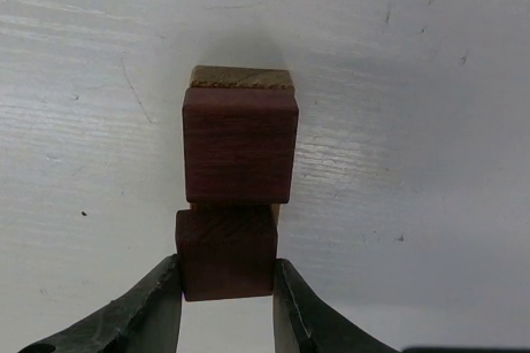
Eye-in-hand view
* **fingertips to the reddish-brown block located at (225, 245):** 1.7 cm
